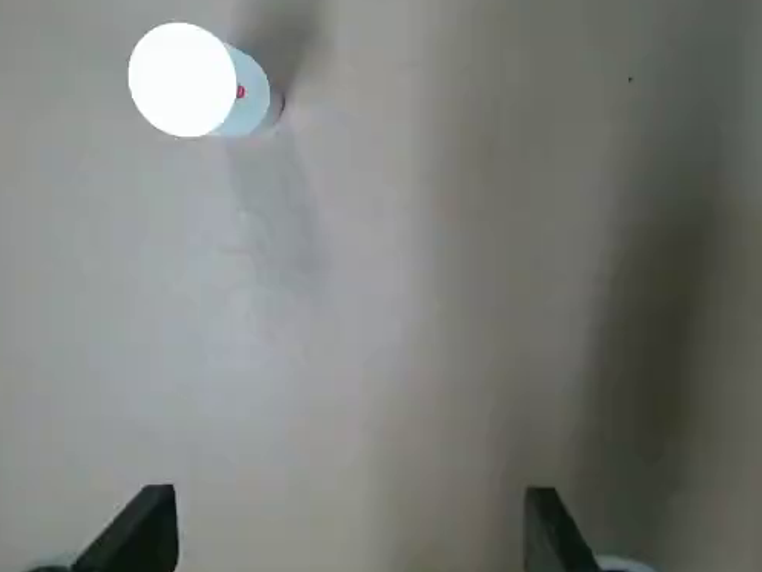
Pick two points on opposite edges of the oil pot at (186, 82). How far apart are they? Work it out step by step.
True span ≈ 5.8 cm
Edge pixels: (174, 135), (227, 44)
Span in the image = √((227 − 174)² + (135 − 44)²) = 105 px
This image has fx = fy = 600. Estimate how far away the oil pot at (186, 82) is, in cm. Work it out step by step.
Distance from the camera = focal length × true span ÷ span in the image = 600 × 5.8 ÷ 105 = 33.1 cm
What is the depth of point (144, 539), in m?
0.124
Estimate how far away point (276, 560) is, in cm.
61.7
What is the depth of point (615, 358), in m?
0.566
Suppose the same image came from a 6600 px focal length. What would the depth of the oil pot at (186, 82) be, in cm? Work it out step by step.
Distance from the camera = focal length × true span ÷ span in the image = 6600 × 5.8 ÷ 105 = 364.6 cm
